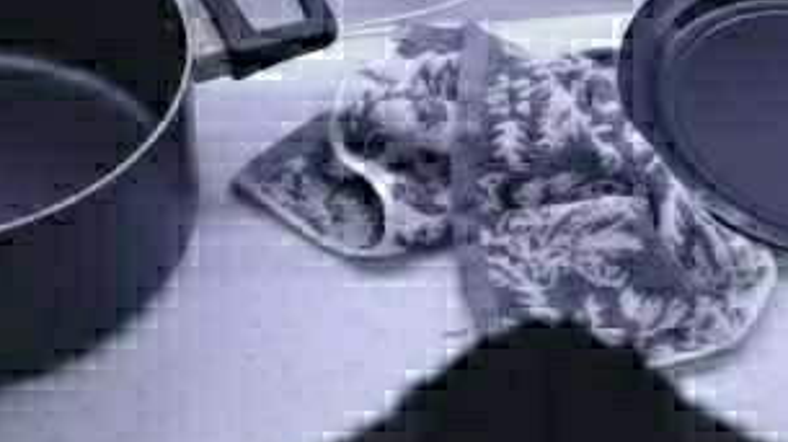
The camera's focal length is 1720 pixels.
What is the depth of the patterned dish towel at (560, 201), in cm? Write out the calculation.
True span ≈ 22.2 cm
Opposite edges: (348, 83), (757, 311)
Apparent span = √((757 − 348)² + (311 − 83)²) = 468 px
Distance = focal length × true span ÷ apparent span = 1720 × 22.2 ÷ 468 = 81.6 cm
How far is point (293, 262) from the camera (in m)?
0.806
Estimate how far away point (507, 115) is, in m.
0.812
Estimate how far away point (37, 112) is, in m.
0.847
